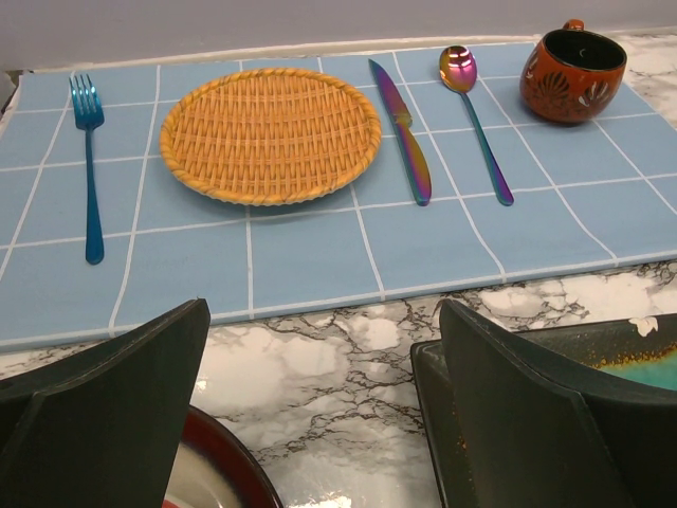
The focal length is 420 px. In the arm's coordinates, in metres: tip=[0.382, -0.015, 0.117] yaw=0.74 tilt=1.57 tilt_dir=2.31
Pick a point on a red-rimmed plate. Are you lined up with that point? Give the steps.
Red-rimmed plate: pixel (217, 473)
Spot straight below the gripper: (328, 409)
Offset right in the image ~ -0.051 m
Offset up in the image ~ -0.035 m
Image right, in the arm's axes = (cos(yaw), sin(yaw)) = (cos(0.74), sin(0.74)) = (0.738, 0.674)
Image up, in the arm's axes = (-sin(yaw), cos(yaw)) = (-0.674, 0.738)
Move = offset right * image right + offset up * image up = -0.051 * (0.738, 0.674) + (-0.035) * (-0.674, 0.738) = (-0.014, -0.060) m
New position = tip + move = (0.382, -0.015) + (-0.014, -0.060) = (0.368, -0.075) m
Distance to move = sqrt((-0.014)**2 + (-0.060)**2) = 0.062 m
Lined up (within 0.02 m)? 0.062 >= 0.02, so no
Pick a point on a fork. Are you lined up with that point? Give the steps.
Fork: pixel (88, 110)
Spot straight below the gripper: (328, 409)
Offset right in the image ~ -0.218 m
Offset up in the image ~ 0.257 m
Image right, in the arm's axes = (cos(yaw), sin(yaw)) = (cos(0.74), sin(0.74)) = (0.738, 0.674)
Image up, in the arm's axes = (-sin(yaw), cos(yaw)) = (-0.674, 0.738)
Move = offset right * image right + offset up * image up = -0.218 * (0.738, 0.674) + 0.257 * (-0.674, 0.738) = (-0.334, 0.043) m
New position = tip + move = (0.382, -0.015) + (-0.334, 0.043) = (0.048, 0.028) m
Distance to move = sqrt((-0.334)**2 + 0.043**2) = 0.337 m
Lined up (within 0.02 m)? 0.337 >= 0.02, so no
